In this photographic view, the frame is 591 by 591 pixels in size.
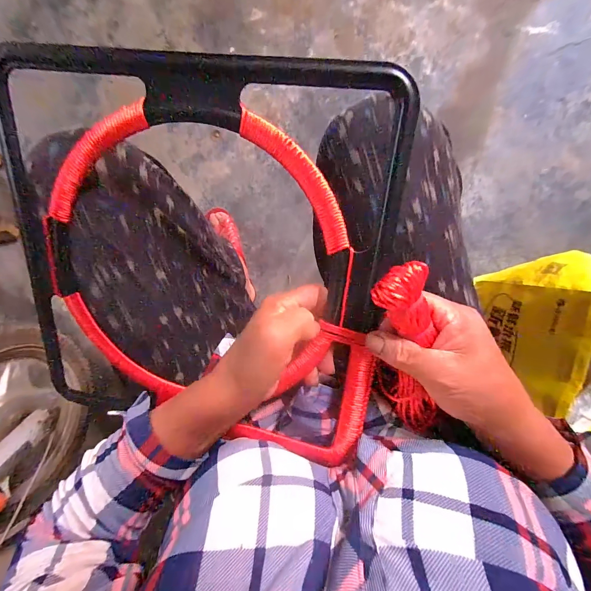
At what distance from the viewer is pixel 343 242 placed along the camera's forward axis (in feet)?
0.79

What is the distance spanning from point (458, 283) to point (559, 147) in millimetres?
607

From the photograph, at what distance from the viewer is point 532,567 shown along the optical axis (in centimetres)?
18.1

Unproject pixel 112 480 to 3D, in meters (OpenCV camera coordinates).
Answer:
(-0.158, 0.159, 0.240)

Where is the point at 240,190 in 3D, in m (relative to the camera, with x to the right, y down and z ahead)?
(-0.133, -0.249, 0.704)

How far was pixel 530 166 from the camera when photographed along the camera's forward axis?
2.190 ft

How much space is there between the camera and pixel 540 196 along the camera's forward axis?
681 millimetres

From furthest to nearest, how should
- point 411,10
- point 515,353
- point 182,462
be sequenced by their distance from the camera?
point 411,10, point 515,353, point 182,462

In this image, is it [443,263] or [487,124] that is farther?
[487,124]

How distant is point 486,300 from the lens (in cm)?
62.7

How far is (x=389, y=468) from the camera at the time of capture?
0.23 metres

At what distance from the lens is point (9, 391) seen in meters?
0.58

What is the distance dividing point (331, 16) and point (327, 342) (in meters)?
0.74

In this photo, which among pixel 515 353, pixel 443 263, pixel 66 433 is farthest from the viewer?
pixel 66 433

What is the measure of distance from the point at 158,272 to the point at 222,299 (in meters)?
0.08

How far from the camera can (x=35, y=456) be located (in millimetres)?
559

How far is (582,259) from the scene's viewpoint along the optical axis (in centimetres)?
51.6

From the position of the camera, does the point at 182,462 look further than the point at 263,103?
No

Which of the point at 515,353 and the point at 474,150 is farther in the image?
the point at 474,150

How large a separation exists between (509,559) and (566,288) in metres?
0.46

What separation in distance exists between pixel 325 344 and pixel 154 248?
7.47 inches

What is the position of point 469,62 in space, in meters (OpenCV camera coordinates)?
(0.352, -0.474, 0.638)

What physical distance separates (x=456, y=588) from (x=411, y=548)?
1.03 inches
